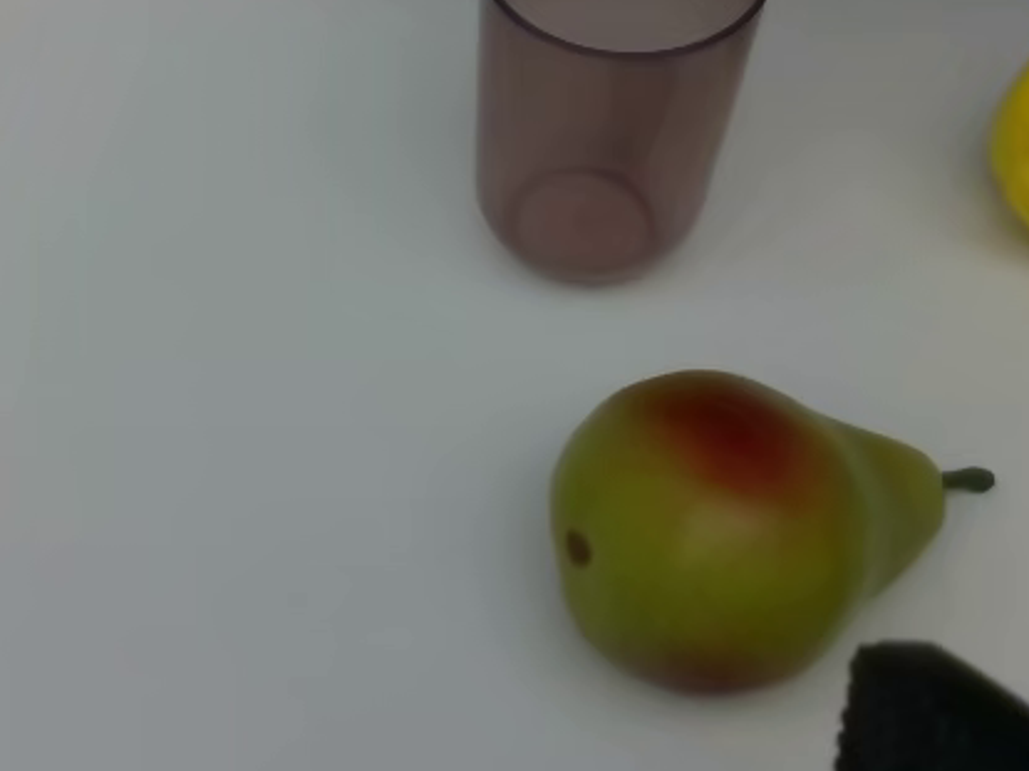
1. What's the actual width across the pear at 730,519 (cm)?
7.2 centimetres.
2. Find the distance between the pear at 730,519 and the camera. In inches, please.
12.5 inches.
